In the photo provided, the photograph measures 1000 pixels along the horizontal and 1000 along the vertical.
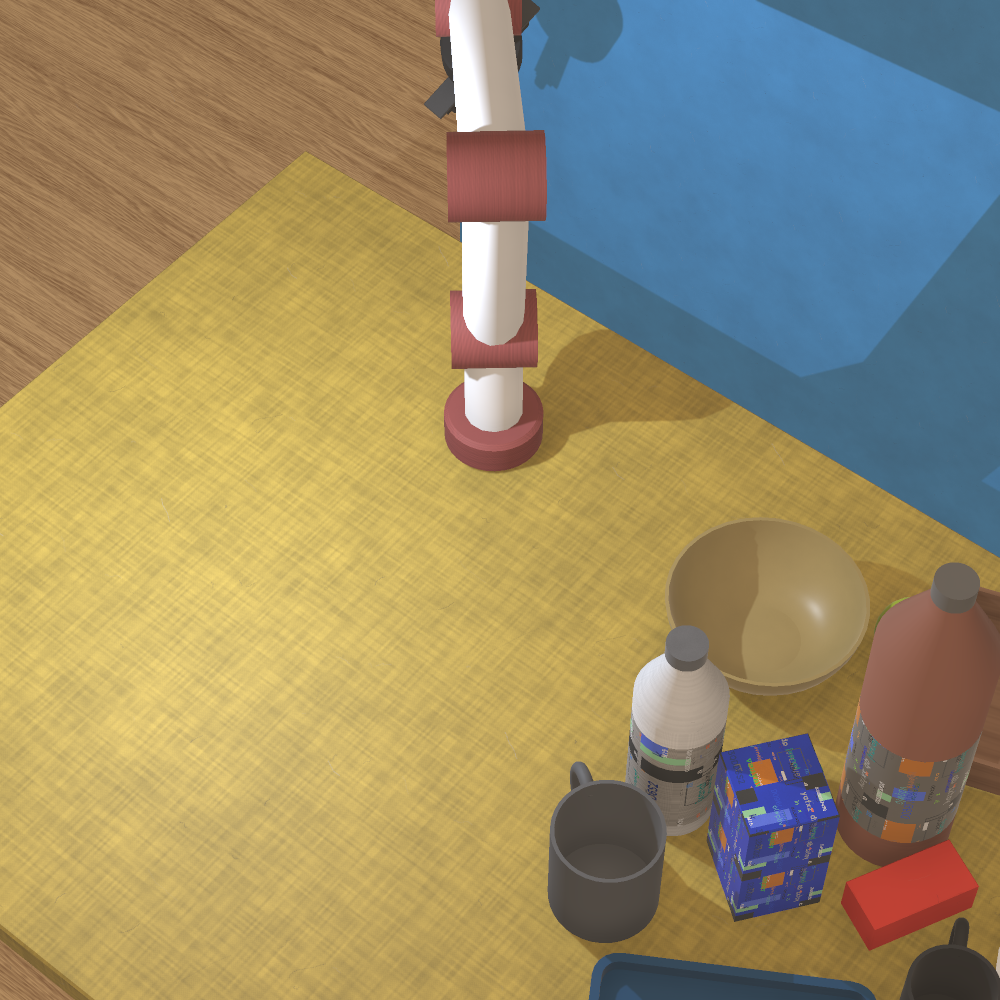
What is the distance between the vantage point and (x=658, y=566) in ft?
6.303

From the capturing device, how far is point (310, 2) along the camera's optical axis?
3246mm

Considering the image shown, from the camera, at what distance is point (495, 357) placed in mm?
1874

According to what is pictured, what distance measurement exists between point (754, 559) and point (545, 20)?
2.086ft

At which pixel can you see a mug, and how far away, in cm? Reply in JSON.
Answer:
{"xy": [605, 848], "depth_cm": 176.0}

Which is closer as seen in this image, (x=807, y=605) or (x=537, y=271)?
(x=807, y=605)

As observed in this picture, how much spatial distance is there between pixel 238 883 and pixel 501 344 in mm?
468

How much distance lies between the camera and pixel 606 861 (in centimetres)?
175.3

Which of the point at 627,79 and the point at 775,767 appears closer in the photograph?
the point at 775,767

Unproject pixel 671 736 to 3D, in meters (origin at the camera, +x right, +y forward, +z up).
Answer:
(0.121, 1.658, -0.167)

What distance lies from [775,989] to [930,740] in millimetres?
227

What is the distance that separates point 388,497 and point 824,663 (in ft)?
1.279

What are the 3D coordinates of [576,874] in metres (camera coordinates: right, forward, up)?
(0.054, 1.648, -0.262)

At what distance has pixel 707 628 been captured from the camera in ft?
6.158

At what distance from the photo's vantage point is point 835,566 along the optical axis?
73.58 inches

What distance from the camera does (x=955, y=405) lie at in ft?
7.295

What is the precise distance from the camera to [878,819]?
170.8cm

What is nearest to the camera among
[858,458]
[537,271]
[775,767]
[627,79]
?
[775,767]

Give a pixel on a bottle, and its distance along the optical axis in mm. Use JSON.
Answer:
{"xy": [678, 730], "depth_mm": 1653}
